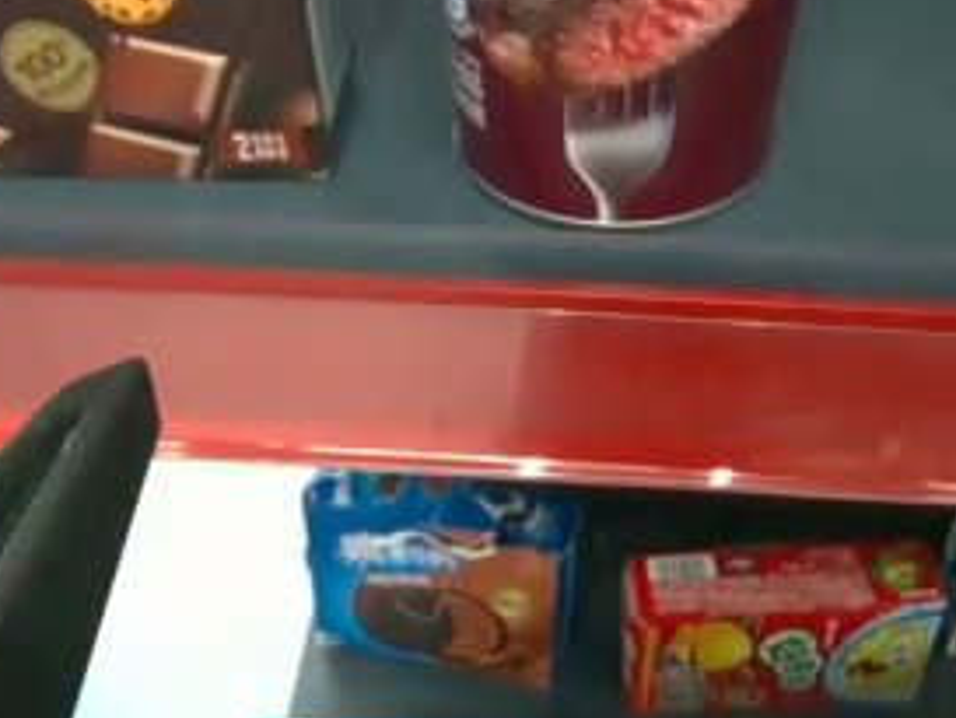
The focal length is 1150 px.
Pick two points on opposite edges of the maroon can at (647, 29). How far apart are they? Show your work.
Actual size ≈ 6.0 cm
Edges: (453, 29), (793, 29)
Size in pixels = 793 - 453 = 340 px
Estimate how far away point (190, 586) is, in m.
1.31
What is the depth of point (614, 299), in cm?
21.4
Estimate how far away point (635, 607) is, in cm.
54.7
